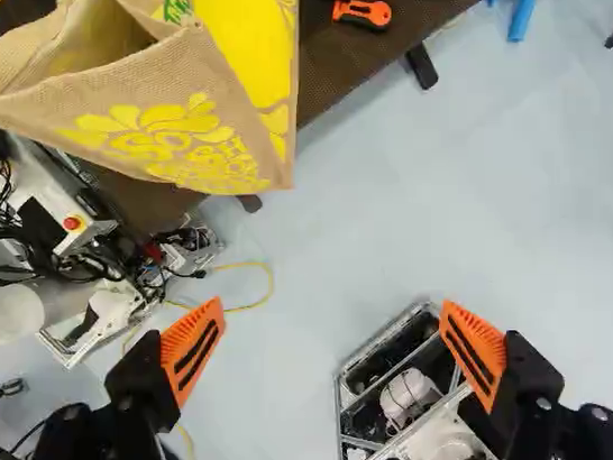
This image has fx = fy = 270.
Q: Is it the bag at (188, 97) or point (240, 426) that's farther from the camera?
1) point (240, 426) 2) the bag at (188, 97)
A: 1
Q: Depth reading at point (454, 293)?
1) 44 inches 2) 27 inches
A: 1
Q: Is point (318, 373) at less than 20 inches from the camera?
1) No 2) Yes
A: 1
